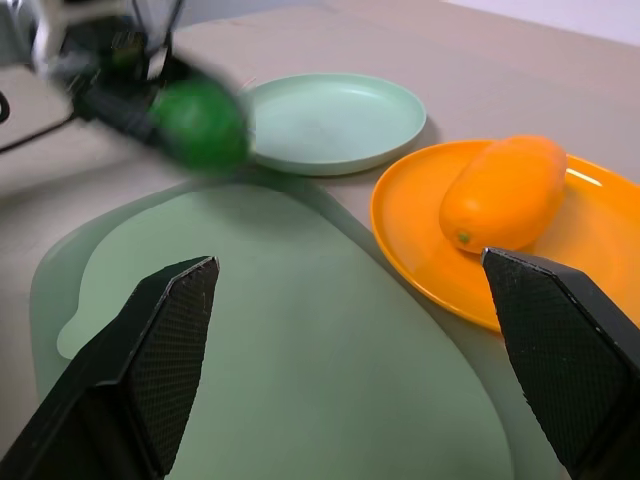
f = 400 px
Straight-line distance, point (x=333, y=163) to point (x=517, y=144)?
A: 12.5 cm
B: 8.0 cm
A
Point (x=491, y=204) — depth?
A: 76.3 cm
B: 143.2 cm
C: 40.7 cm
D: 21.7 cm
D
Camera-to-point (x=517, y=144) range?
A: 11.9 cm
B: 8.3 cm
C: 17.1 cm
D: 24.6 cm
D
